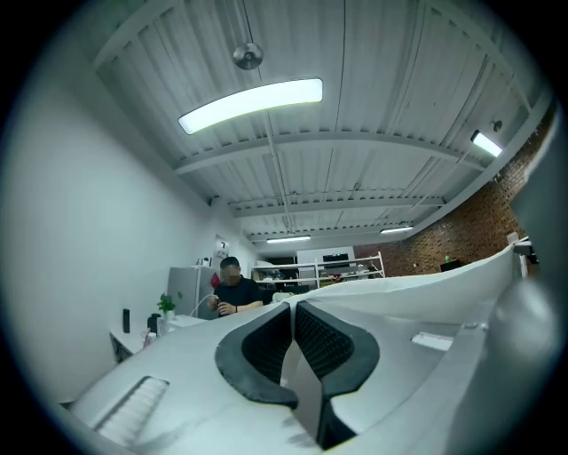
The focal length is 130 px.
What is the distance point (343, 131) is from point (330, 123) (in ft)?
0.59

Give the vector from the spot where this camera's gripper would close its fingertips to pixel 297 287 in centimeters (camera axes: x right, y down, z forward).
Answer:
(24.6, 131.3, 298.6)

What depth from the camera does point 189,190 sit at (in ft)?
5.71

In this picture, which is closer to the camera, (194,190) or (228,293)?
(228,293)

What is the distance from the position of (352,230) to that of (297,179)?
8.977ft

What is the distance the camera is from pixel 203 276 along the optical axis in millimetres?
1293

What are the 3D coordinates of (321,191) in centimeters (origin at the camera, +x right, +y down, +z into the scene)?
(63.4, -73.6, 236.0)

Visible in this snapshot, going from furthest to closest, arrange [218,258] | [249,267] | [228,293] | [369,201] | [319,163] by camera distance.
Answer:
[249,267], [369,201], [218,258], [319,163], [228,293]

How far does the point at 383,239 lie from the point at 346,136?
419.4cm

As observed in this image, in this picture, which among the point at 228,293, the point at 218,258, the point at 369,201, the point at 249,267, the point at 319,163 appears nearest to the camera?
the point at 228,293

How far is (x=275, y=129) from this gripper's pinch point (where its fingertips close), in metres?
1.69

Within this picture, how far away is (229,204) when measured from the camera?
2578 mm

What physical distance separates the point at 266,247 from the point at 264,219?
1.45m

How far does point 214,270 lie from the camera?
1490 mm

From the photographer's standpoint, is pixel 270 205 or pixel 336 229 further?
pixel 336 229

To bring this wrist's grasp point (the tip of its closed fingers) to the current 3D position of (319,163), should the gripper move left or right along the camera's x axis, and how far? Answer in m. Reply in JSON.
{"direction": "right", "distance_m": 0.447}

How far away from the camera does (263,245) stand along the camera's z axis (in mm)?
4546

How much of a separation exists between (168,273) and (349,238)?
4.66 meters

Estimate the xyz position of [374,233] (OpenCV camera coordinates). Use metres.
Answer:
(3.075, 0.066, 4.193)

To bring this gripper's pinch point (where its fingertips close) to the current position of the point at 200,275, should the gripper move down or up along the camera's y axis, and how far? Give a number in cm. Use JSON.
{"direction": "down", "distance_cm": 42.6}

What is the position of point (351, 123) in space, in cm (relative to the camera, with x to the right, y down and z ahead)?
(73.4, -122.3, 118.5)

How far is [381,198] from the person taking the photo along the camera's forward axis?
2.52 metres

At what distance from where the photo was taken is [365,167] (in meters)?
1.79

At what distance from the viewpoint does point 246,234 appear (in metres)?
4.00

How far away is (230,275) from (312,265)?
2.86m

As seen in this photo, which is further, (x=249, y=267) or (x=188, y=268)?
(x=249, y=267)

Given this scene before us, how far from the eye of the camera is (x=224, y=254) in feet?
7.53
